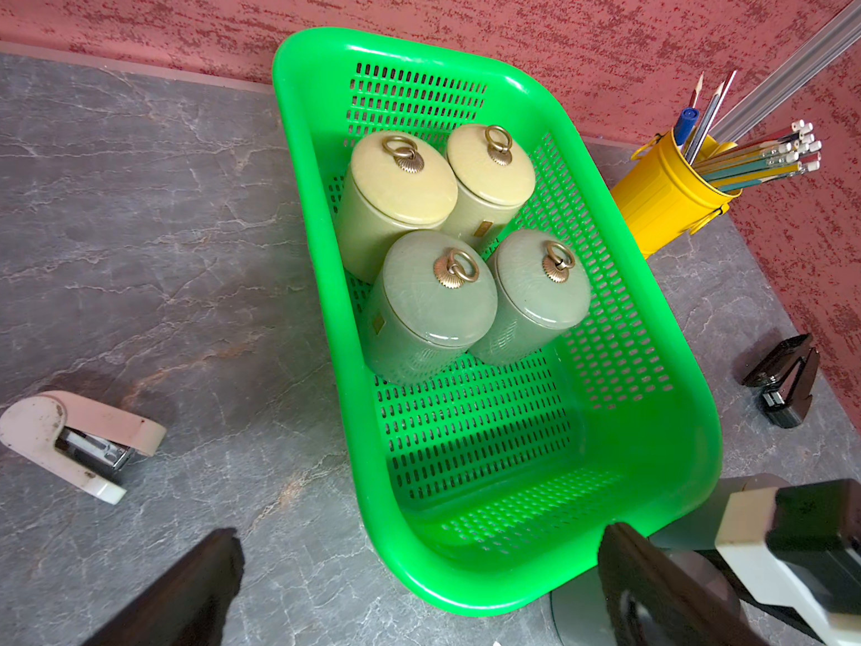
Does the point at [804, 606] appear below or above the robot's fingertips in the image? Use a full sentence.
The point at [804, 606] appears below the robot's fingertips in the image.
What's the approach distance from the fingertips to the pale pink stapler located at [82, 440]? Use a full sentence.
The gripper's remaining advance to be level with the pale pink stapler located at [82, 440] is 9.3 centimeters.
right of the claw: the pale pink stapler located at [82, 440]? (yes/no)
no
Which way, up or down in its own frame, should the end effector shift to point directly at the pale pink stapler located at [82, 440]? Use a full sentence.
In gripper coordinates, pointing straight at the pale pink stapler located at [82, 440] requires the gripper to move down.
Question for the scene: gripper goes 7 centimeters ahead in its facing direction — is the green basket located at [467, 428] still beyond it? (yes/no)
yes
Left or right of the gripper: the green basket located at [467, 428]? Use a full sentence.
In this image, the green basket located at [467, 428] sits on the gripper's right.
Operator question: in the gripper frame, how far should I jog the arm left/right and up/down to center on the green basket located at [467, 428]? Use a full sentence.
The sideways and vertical offset from the gripper's axis to the green basket located at [467, 428] is 3.8 centimeters to the right and 11.6 centimeters down.
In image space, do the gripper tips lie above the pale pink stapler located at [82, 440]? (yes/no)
No.
